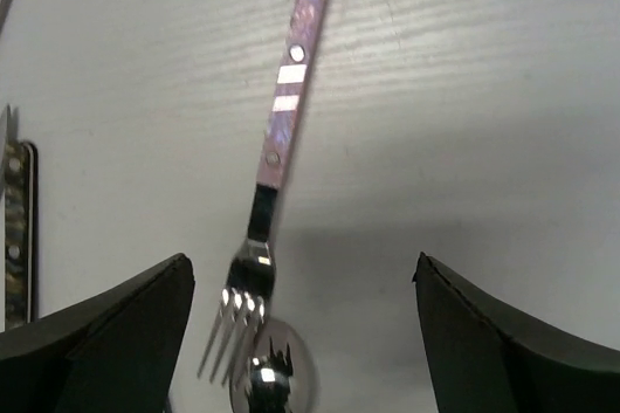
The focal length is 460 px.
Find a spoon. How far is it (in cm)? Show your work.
Pixel: (271, 387)
Edges: (231, 378), (309, 411)
Apparent span = sqrt((309 - 231)^2 + (411 - 378)^2) = 85 px
Actual span ≈ 4.3 cm
Depth = focal length * actual span / apparent span = 460 * 4.3 / 85 = 23.3 cm
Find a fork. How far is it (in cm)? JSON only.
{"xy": [250, 279], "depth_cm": 22.7}
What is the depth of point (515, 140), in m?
0.20
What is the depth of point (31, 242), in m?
0.24
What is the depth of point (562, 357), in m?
0.07
